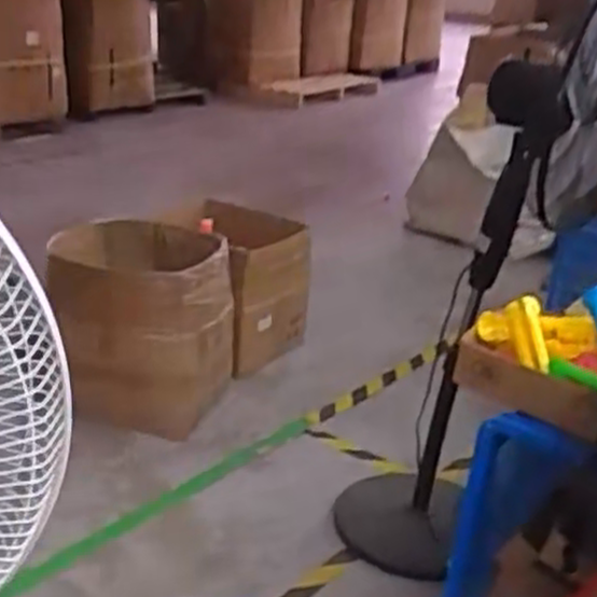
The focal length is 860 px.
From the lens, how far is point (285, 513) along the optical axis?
6.270 feet

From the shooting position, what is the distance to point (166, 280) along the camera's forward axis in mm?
2038

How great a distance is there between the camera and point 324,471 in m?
2.08

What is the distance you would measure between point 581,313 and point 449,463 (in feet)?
2.70

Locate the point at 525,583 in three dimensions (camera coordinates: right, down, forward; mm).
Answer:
(362, 457, 1381)

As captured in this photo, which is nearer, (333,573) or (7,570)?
(7,570)

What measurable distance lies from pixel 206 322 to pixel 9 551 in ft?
5.41

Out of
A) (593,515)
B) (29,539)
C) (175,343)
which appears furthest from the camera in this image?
(175,343)

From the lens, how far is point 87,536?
1743mm

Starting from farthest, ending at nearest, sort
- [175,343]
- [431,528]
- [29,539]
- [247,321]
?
[247,321], [175,343], [431,528], [29,539]

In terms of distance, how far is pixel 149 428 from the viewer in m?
2.15

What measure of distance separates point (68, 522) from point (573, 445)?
1043 mm

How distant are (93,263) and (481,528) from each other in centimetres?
107.3

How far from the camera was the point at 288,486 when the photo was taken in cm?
203.1

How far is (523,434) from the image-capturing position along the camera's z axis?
50.76 inches

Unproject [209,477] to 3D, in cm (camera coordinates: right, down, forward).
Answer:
(-21.8, 44.1, 207.6)

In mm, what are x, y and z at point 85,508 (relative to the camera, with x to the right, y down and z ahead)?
(-471, 464, 1842)

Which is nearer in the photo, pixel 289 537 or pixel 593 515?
pixel 593 515

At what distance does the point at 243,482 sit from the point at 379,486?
1.069 ft

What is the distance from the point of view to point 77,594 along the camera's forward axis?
1570mm

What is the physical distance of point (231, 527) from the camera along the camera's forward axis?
183.9 centimetres

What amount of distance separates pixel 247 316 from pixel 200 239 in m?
0.29

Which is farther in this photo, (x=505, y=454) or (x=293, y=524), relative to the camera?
(x=293, y=524)
